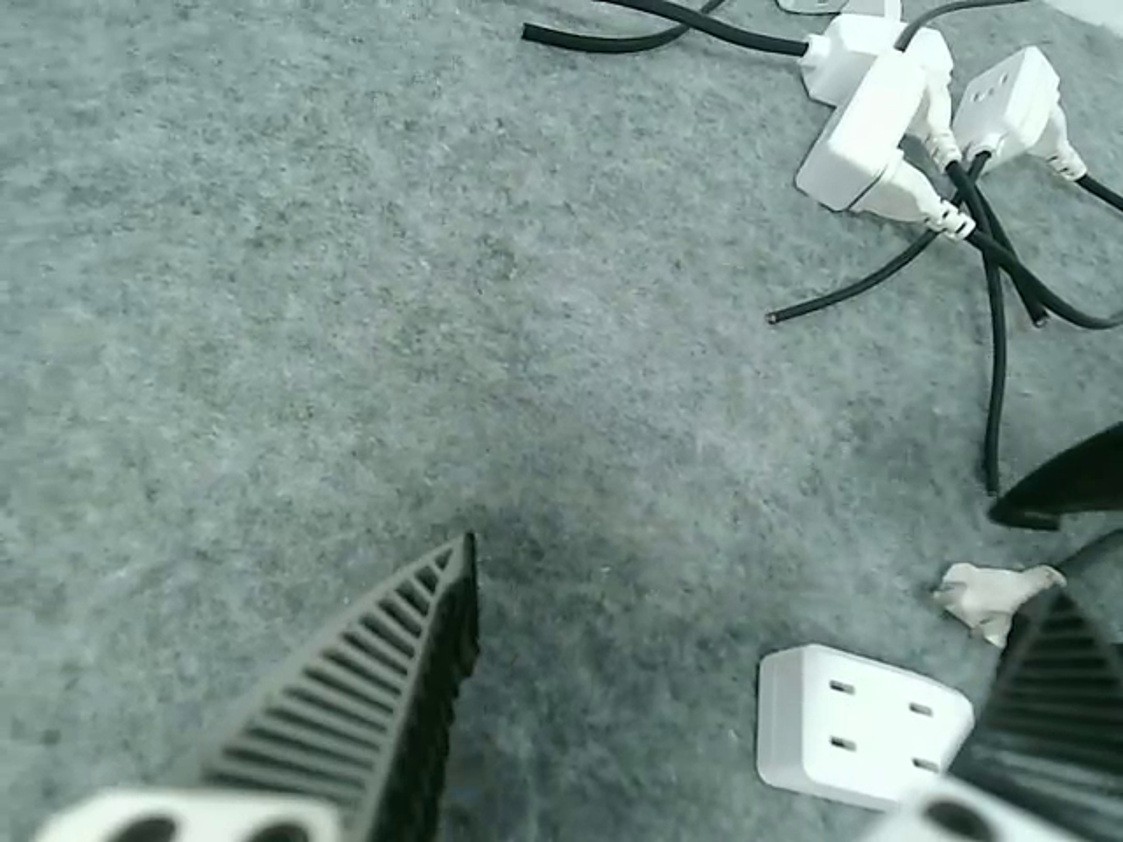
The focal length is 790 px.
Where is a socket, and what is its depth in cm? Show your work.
Location: (860, 723)
Edges: (839, 801), (874, 660)
Span in pixels = √((874 − 839)² + (801 − 660)²) = 145 px
Physical span ≈ 3.2 cm
Distance from the camera = focal length × physical span / span in pixels = 790 × 3.2 / 145 = 17.4 cm
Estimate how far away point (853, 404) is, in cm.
24.3
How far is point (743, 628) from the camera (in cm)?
19.6
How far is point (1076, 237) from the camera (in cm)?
33.2
